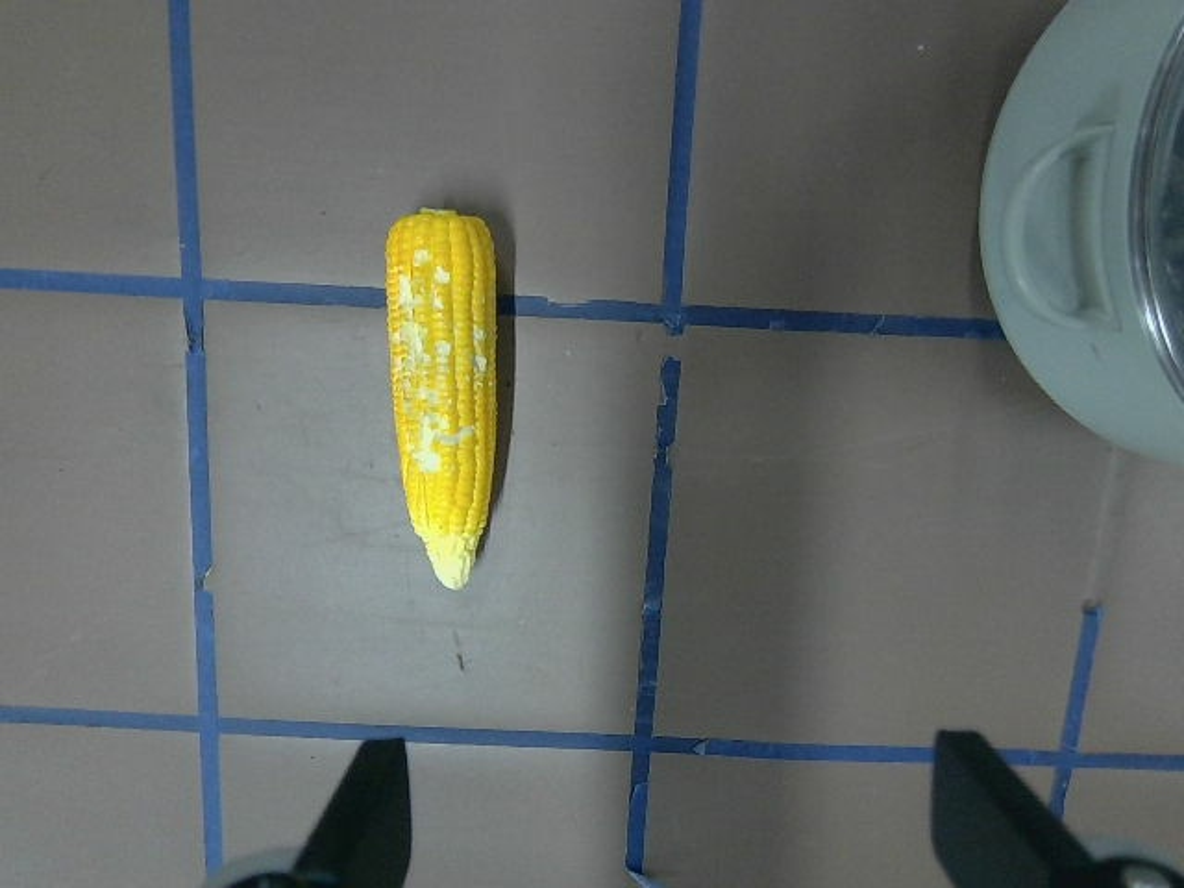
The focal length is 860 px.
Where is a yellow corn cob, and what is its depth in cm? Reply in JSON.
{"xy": [441, 306], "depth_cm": 37.9}
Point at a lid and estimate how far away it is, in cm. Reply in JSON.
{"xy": [1157, 189], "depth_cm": 29.4}
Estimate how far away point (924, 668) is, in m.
0.471
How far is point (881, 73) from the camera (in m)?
0.407
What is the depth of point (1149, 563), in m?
0.459
